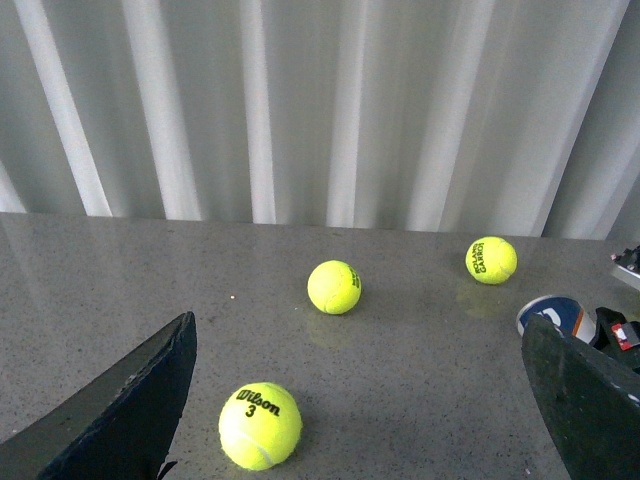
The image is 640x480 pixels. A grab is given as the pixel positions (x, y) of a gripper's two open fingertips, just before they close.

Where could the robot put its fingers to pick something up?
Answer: [[463, 261], [522, 266]]

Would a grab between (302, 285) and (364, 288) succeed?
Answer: Yes

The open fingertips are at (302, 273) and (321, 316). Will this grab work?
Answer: No

